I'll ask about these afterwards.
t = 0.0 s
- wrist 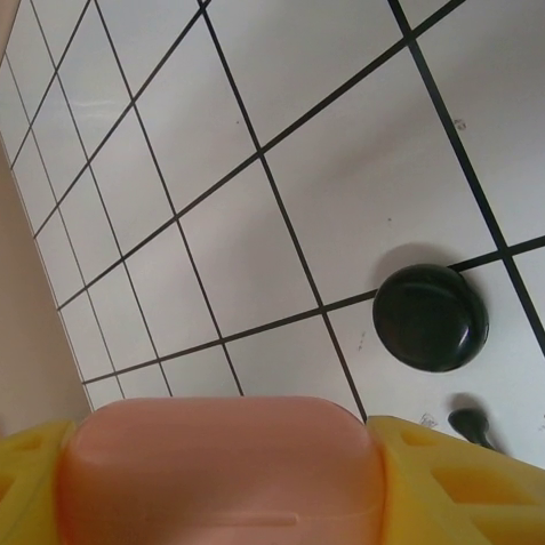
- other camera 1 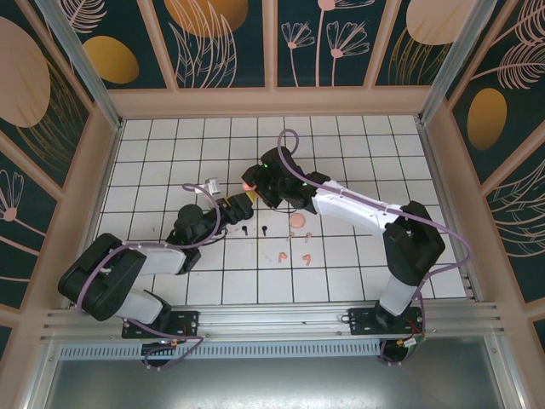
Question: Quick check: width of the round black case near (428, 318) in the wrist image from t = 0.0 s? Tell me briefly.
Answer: About 4.8 cm across.

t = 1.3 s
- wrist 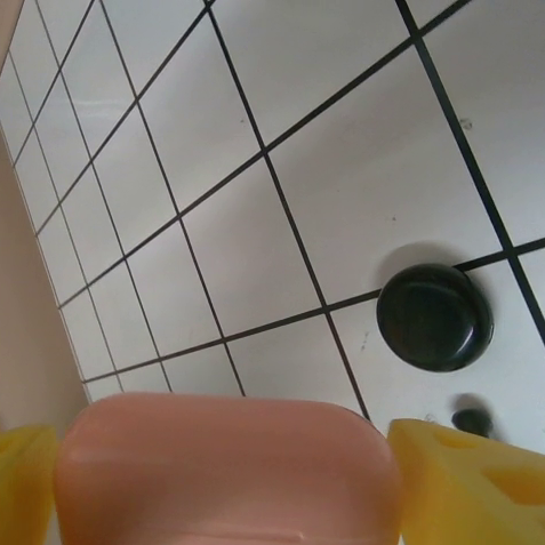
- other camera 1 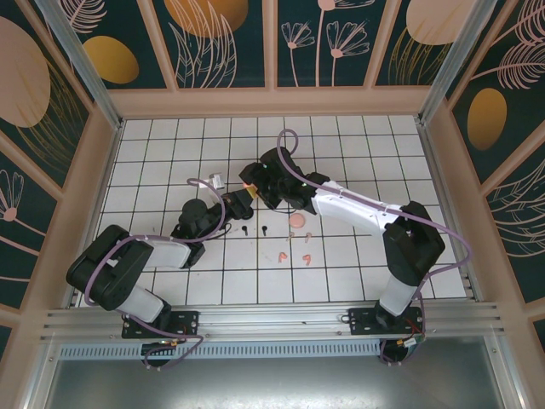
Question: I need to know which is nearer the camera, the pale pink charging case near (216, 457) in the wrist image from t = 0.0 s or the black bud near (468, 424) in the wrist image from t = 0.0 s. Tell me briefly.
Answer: It's the pale pink charging case.

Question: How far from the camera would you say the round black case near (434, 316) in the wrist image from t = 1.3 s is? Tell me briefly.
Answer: Estimated at 19.4 cm.

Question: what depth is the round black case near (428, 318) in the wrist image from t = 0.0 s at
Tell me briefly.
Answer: That's 19.5 cm.

